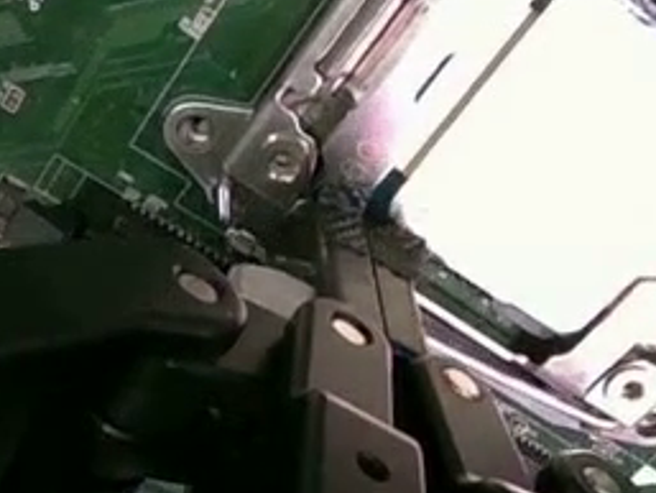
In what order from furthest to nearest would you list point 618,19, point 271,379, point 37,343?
point 618,19
point 271,379
point 37,343

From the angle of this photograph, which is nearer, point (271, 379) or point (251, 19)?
point (271, 379)

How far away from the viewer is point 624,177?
0.149 meters

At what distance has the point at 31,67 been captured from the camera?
146 millimetres

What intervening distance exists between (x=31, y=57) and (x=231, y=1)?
1.18 inches

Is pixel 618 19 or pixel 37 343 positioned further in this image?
pixel 618 19

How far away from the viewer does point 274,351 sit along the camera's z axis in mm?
116

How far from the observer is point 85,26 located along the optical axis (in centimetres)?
14.4

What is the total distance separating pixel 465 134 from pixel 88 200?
0.056 metres

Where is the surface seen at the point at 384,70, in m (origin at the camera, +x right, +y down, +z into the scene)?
(0.008, -0.024, 0.142)

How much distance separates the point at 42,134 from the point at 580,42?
0.078 metres

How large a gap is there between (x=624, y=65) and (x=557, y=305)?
38 mm

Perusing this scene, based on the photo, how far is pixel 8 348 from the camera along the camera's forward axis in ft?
0.286

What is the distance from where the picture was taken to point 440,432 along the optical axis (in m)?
0.111

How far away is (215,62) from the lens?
5.78 inches

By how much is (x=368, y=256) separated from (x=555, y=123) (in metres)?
0.031

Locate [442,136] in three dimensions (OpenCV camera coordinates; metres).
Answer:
(0.016, -0.015, 0.145)

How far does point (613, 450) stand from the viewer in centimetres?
18.0

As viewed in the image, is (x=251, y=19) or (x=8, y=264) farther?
(x=251, y=19)

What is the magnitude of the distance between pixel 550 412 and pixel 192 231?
6.8cm

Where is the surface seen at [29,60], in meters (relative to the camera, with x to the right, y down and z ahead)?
(-0.043, -0.027, 0.146)

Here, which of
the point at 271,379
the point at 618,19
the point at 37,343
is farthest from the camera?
the point at 618,19

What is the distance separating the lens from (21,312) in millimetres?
92
